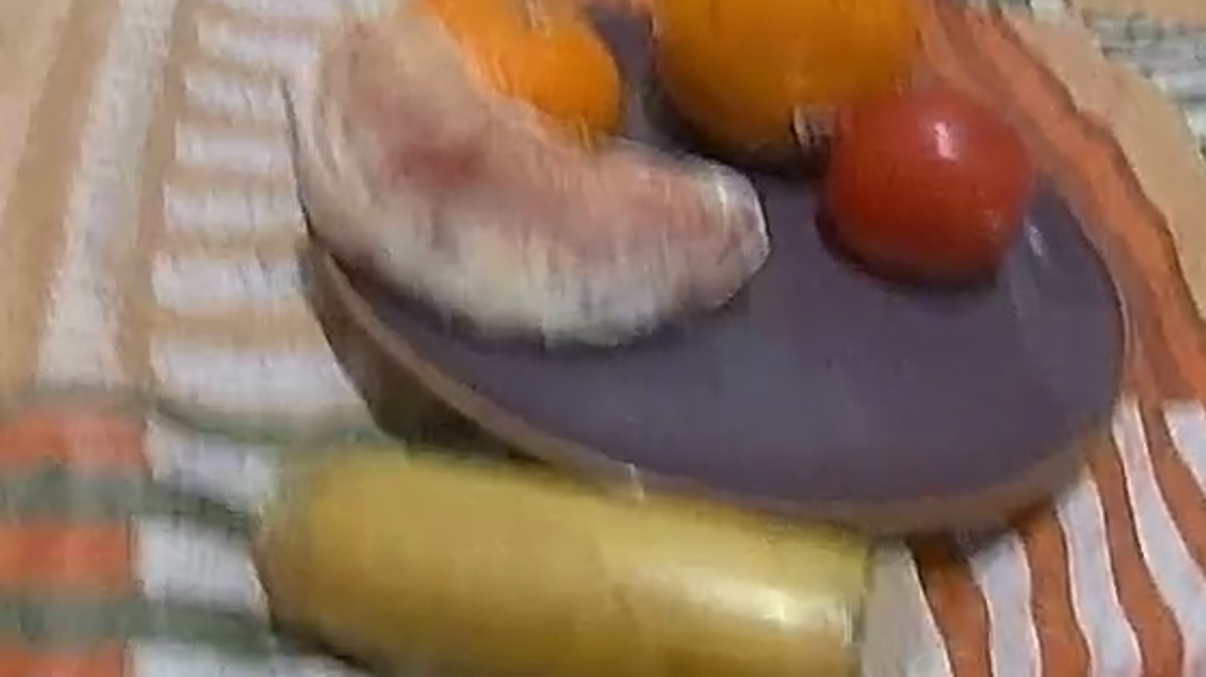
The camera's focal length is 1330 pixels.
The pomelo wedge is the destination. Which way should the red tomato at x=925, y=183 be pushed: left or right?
left
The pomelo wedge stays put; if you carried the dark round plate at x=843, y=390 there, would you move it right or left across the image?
left
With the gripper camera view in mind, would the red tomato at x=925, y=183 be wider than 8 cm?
no
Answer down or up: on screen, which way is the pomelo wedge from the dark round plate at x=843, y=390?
up
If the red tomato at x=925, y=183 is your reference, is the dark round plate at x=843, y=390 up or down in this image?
down
